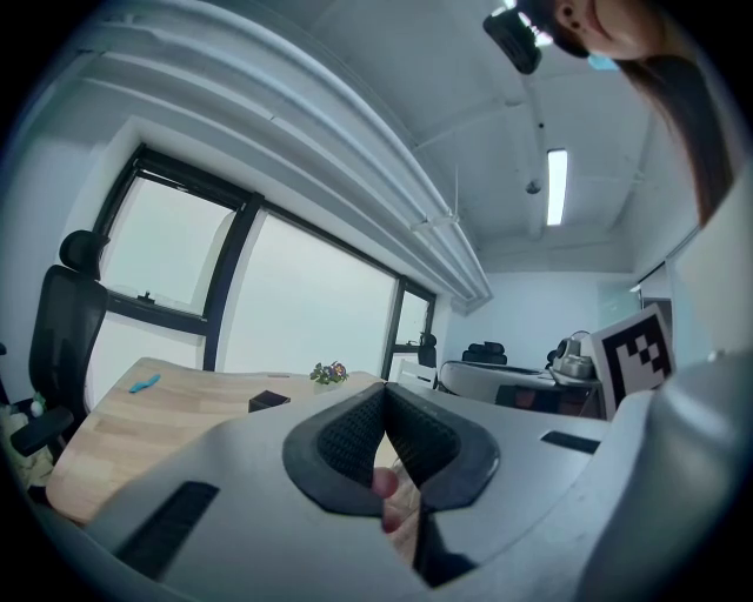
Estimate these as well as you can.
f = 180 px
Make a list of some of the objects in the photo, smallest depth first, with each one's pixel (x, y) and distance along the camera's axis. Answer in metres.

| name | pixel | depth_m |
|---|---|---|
| potted flower plant | [325, 378] | 0.738 |
| black office chair | [426, 350] | 1.854 |
| black office chair | [493, 353] | 2.209 |

